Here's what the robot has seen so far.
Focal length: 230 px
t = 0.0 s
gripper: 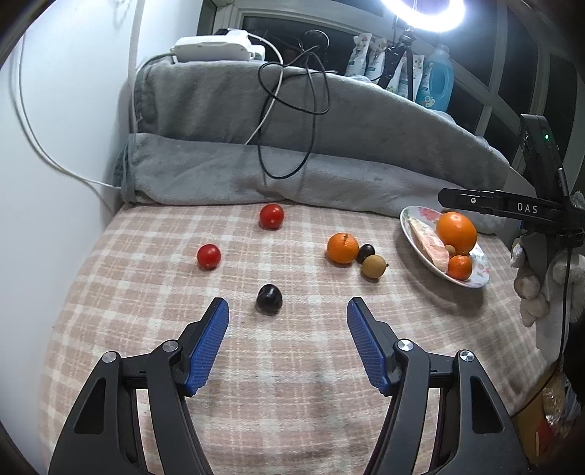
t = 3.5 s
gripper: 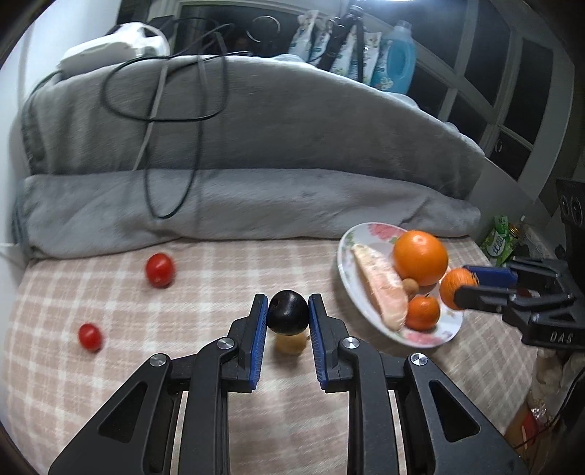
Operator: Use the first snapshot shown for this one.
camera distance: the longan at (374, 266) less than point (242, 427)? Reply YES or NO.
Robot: NO.
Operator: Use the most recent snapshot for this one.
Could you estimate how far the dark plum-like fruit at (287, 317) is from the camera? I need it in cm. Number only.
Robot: 10.8
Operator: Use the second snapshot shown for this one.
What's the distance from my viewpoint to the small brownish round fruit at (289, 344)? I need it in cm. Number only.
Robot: 16.2
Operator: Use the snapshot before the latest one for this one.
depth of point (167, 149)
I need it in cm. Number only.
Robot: 27.8
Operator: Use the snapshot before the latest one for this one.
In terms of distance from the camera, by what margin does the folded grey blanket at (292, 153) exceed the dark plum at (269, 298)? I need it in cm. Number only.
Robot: 12.2
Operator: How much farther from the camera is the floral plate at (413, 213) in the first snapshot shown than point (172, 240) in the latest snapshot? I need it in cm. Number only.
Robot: 9.3
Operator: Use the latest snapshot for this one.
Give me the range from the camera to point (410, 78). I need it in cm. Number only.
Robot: 44.9
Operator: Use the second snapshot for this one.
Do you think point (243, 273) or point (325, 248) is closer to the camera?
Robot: point (243, 273)
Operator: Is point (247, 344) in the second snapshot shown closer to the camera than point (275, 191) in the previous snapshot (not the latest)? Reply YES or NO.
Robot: YES.
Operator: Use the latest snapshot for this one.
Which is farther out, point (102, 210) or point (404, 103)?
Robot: point (404, 103)
